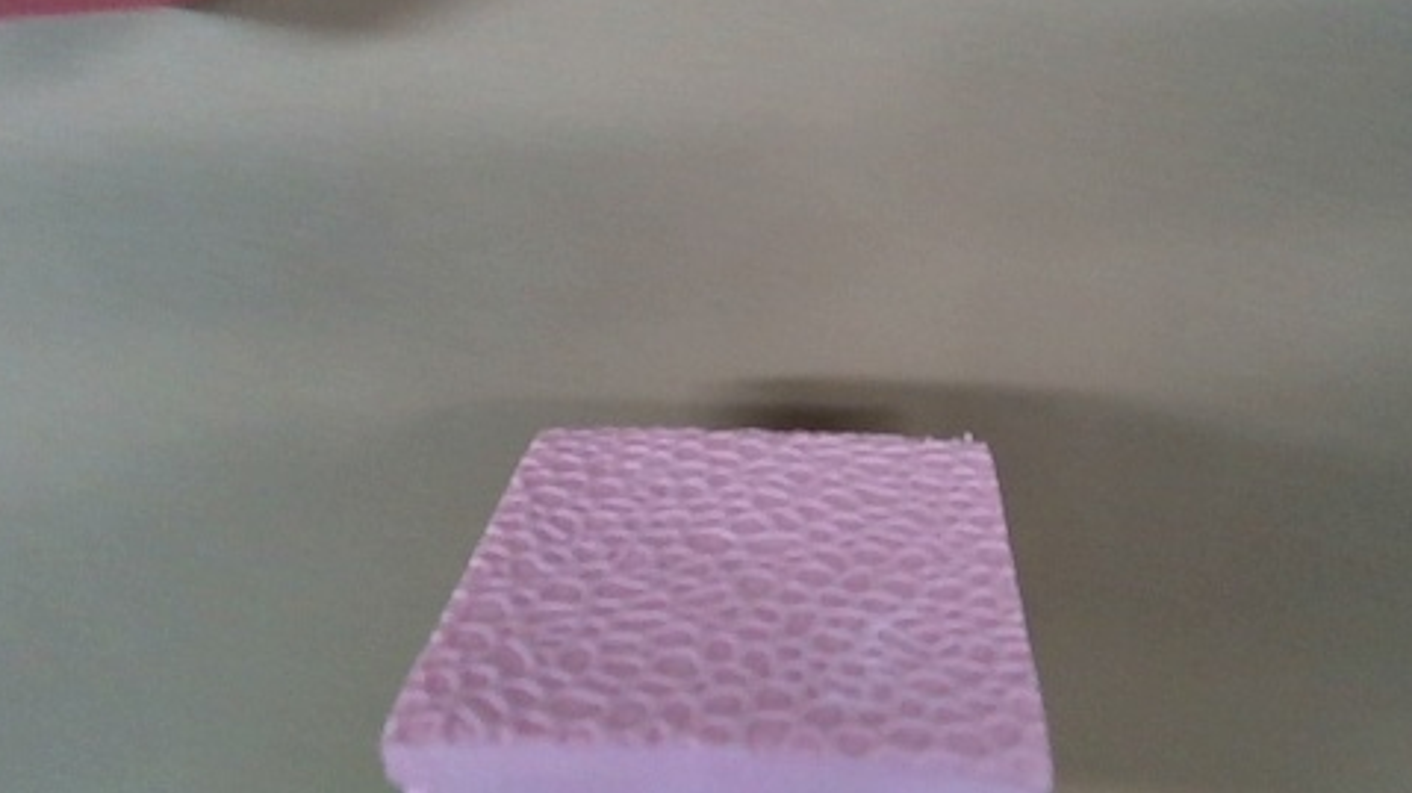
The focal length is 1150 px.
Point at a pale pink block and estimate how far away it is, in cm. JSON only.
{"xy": [738, 647], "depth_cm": 11.3}
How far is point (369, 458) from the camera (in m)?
0.198
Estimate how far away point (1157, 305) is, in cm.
17.2
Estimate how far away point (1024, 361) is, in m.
0.177
